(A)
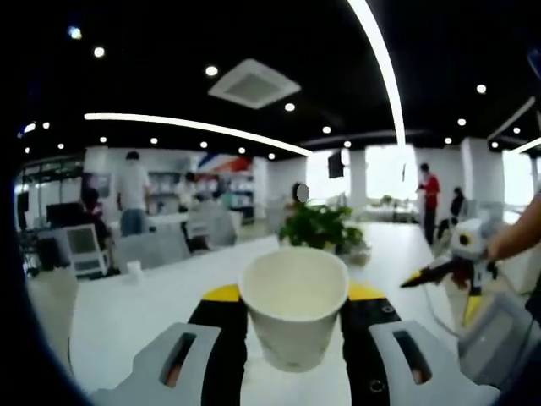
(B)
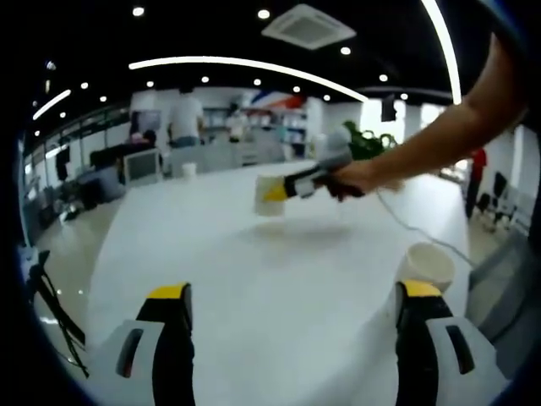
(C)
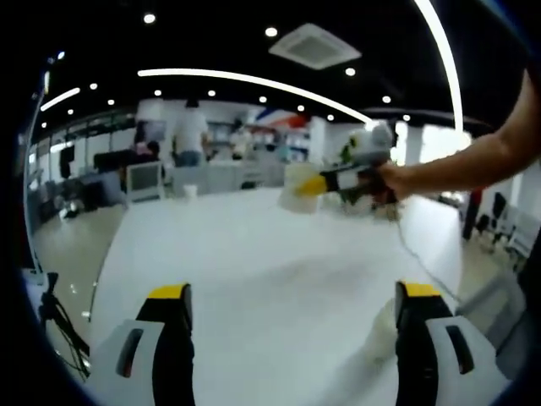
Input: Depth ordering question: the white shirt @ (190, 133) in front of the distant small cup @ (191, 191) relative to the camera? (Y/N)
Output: N
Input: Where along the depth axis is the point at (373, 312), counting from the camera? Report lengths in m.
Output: roughly 0.28 meters
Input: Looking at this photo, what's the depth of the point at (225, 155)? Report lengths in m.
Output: roughly 4.67 meters
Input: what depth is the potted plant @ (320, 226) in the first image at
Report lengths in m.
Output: roughly 0.70 meters
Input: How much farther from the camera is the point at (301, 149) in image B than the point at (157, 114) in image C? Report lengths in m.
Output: 2.62 meters
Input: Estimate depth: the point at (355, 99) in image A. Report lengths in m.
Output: roughly 2.78 meters
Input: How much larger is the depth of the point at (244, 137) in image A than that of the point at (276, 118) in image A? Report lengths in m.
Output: roughly 1.68 meters
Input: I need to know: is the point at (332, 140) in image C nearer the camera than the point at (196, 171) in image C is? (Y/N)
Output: N
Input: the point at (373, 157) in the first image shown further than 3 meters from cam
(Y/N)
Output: Y
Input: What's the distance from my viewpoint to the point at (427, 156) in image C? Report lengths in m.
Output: roughly 3.82 meters
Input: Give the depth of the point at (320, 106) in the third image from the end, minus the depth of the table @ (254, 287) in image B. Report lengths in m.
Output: 2.94 meters
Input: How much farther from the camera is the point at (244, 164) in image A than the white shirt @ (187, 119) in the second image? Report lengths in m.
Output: 4.16 meters
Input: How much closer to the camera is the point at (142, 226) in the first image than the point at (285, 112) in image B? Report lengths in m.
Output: 3.69 meters
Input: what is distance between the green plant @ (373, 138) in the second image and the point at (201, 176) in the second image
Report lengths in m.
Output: roughly 0.91 meters
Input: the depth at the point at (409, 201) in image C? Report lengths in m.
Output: roughly 1.30 meters
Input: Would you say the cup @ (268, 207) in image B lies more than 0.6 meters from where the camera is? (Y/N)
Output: N
